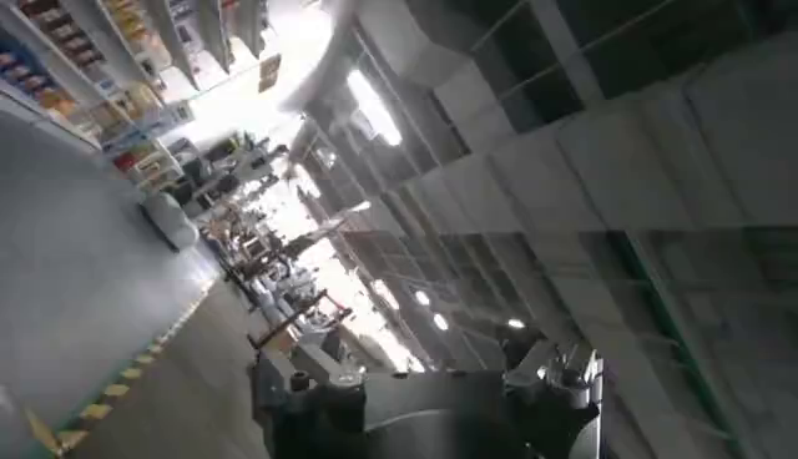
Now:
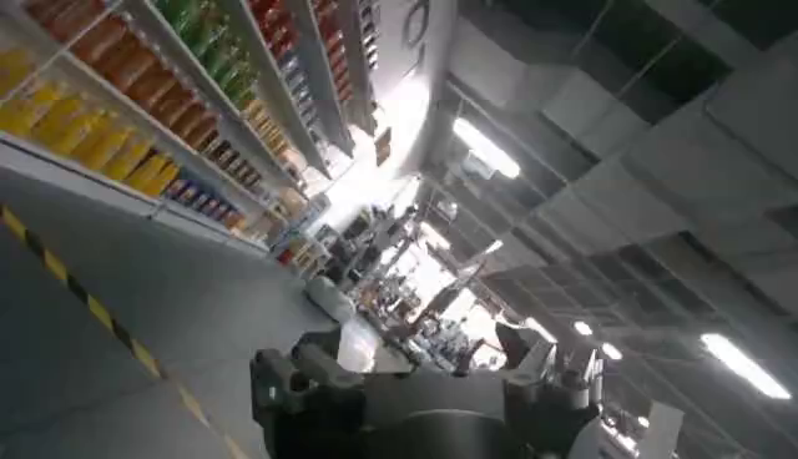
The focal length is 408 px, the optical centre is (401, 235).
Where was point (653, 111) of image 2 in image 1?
[521, 121]
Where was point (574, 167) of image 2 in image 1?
[448, 152]
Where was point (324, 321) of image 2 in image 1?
[158, 242]
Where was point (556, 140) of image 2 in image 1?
[439, 121]
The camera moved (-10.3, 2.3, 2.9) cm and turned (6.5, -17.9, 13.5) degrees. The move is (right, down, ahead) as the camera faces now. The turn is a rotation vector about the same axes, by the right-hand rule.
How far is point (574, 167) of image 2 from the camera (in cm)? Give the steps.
Match in image 1: (448, 152)
Lens distortion: small
Without the rotation = (448, 152) rotated by (-6.5, 17.9, -13.5) degrees = (566, 170)
Disparity in x = 566 − 574 = -8 px, too small to triangulate
Estimated depth ≈ 489.1 cm
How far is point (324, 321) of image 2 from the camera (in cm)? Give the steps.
Match in image 1: (158, 242)
Lens distortion: small
Without the rotation = (158, 242) rotated by (-6.5, 17.9, -13.5) degrees = (317, 322)
Disparity in x = 317 − 324 = -7 px, too small to triangulate
Estimated depth ≈ 374.4 cm
